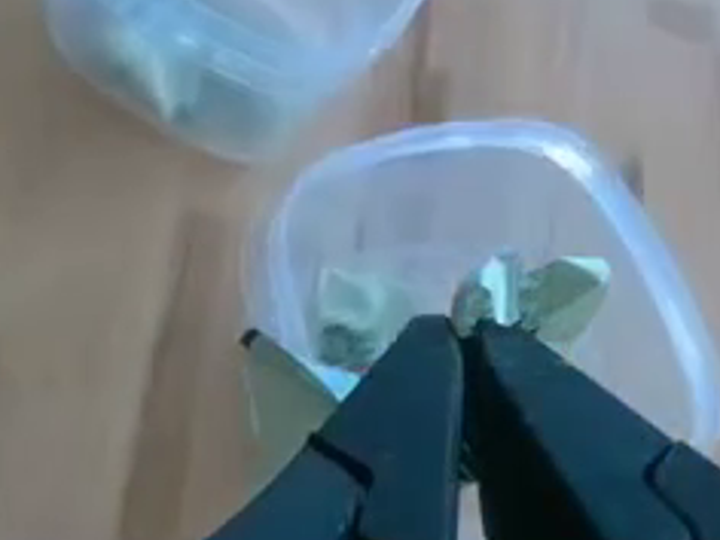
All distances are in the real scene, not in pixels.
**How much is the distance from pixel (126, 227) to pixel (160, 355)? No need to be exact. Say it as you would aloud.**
Three centimetres.

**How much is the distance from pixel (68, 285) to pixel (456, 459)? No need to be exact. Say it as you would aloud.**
Sixteen centimetres.

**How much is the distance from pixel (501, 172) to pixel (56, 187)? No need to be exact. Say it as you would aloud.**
Ten centimetres.

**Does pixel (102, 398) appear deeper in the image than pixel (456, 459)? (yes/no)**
Yes.

